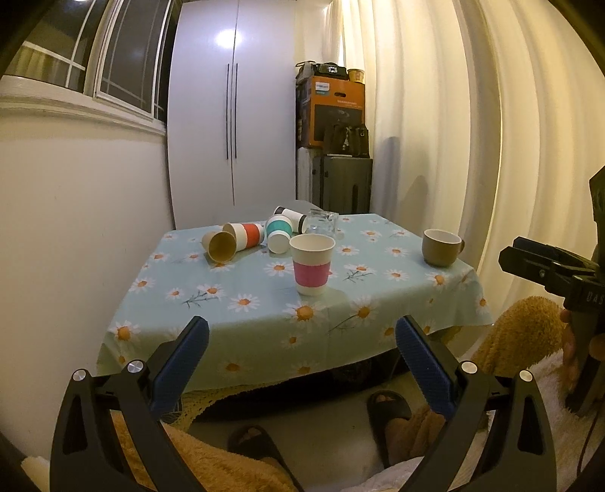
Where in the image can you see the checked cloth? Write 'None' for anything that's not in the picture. None
From where the camera stands, is pixel (186, 147) or pixel (143, 119) closer? pixel (143, 119)
Point to the light blue daisy cloth. Write 'None' for anything that's not in the picture. (265, 314)
Measure pixel (248, 64) to pixel (298, 152), straight line. 0.87 m
